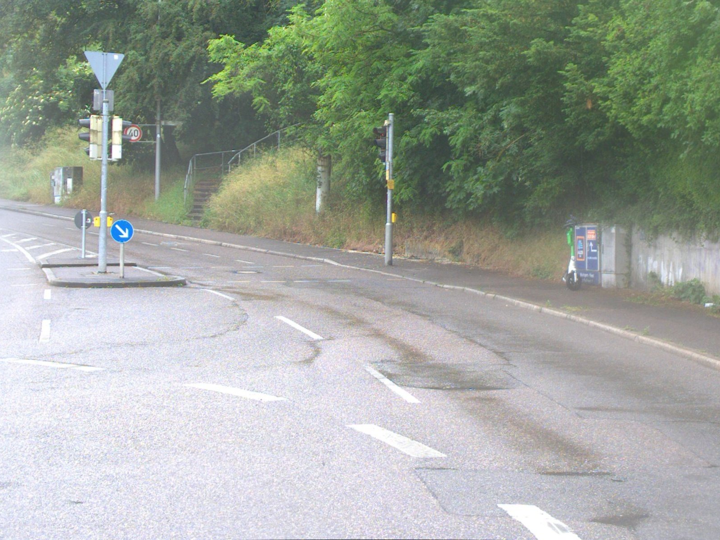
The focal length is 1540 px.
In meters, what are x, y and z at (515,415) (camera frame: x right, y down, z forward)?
(1.25, 1.16, 12.40)

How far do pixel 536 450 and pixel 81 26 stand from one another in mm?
47105

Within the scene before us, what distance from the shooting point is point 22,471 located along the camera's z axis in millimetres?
9721

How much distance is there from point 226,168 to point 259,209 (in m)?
9.84

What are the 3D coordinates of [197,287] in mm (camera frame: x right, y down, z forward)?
(-2938, 319, 27936)

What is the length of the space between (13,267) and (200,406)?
2074 centimetres

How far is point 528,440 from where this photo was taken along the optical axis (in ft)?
36.3

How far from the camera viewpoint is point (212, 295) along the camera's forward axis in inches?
995

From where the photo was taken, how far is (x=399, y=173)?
33.5m

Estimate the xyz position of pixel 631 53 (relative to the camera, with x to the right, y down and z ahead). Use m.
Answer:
(3.91, -3.10, 22.16)

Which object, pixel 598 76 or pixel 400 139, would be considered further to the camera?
pixel 400 139

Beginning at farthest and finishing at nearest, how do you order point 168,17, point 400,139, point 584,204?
1. point 168,17
2. point 400,139
3. point 584,204

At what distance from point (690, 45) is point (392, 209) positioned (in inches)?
733

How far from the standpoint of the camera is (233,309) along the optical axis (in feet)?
74.4

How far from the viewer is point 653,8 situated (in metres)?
22.8

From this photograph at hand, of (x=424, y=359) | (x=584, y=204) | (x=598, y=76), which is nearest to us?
(x=424, y=359)

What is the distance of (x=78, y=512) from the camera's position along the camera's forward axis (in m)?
8.33

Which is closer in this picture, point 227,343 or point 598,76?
point 227,343

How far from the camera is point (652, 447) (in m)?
10.7

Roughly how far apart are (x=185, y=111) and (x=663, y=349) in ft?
116

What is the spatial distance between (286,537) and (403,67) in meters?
29.4

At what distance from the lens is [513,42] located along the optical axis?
82.0 feet

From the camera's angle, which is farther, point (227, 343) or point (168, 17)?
point (168, 17)
